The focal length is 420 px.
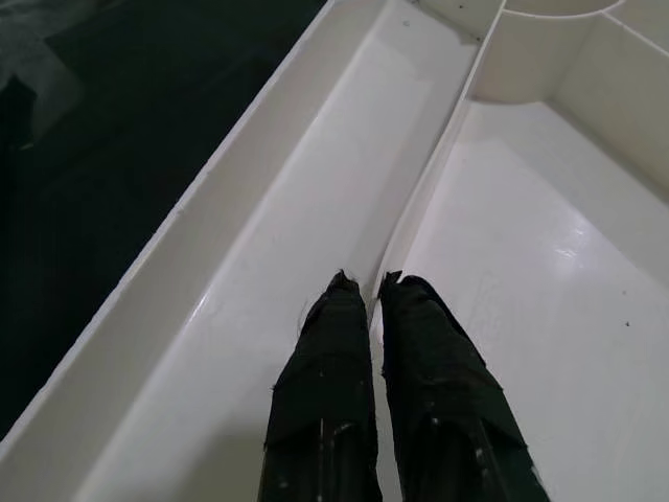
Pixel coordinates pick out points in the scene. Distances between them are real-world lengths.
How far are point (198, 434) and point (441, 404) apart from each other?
87 mm

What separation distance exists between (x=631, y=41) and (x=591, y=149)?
0.136ft

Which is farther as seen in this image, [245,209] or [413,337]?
[245,209]

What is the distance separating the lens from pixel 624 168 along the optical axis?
17.8 cm

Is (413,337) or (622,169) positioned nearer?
(413,337)

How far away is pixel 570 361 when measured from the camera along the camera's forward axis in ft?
0.445

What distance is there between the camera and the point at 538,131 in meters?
0.178

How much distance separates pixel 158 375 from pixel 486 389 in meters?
0.105

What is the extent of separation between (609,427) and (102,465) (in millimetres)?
149

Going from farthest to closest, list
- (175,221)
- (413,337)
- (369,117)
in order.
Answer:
(369,117)
(175,221)
(413,337)

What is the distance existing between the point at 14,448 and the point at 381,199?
12.6 cm

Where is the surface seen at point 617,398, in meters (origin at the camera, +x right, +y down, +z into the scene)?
(0.088, 0.047, 0.132)

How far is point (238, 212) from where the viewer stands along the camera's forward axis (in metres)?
0.147

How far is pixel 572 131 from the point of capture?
7.08 inches

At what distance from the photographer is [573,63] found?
0.174 m

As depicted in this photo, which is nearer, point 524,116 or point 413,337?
point 413,337

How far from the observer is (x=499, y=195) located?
165 millimetres

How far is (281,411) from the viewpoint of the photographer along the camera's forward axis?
0.206 ft

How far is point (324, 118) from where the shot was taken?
177 millimetres

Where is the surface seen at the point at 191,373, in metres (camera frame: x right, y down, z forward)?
(-0.045, 0.039, 0.130)

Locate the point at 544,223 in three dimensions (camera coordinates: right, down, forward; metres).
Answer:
(0.080, -0.010, 0.163)

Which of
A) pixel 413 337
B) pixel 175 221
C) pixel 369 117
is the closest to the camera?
pixel 413 337

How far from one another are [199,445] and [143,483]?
16 millimetres
